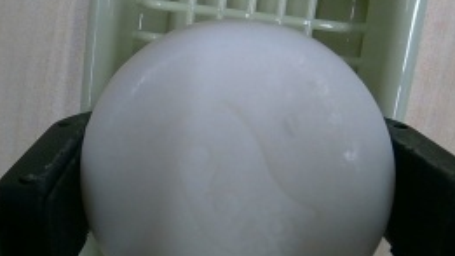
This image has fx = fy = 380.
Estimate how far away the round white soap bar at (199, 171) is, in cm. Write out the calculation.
Actual size ≈ 6.1 cm
Endpoints: (82, 171), (393, 171)
Size in pixels = 393 − 82 = 311 px
Distance = focal length × actual size / size in pixels = 380 × 6.1 / 311 = 7.5 cm
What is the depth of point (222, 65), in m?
0.068
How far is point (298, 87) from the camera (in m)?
0.067
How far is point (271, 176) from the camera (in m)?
0.068
